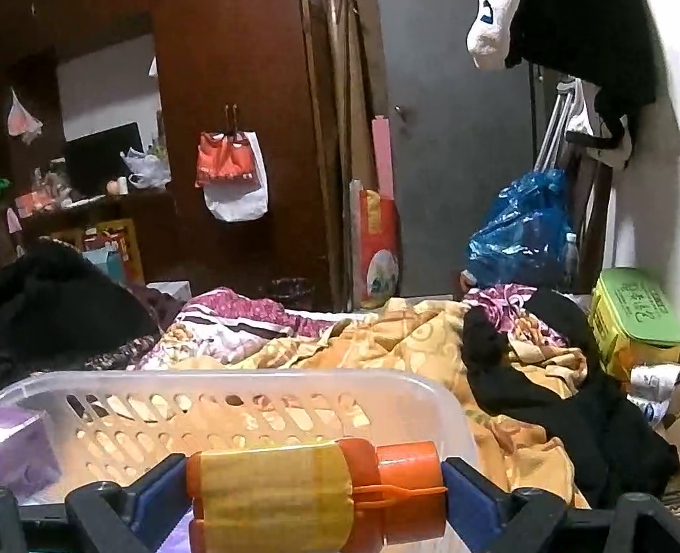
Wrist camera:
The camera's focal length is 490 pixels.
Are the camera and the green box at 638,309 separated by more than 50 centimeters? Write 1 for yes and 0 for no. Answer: 1
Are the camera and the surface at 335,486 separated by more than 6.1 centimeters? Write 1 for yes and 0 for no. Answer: 1
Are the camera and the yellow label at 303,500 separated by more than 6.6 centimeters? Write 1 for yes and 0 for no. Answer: 1
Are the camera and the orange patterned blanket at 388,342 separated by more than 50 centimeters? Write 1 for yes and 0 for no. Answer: 1
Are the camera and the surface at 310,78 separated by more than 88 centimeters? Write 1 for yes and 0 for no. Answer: 1
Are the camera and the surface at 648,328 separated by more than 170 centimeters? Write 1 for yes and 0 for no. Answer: 0
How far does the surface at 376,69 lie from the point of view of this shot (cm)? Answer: Close to 246.2 centimeters.
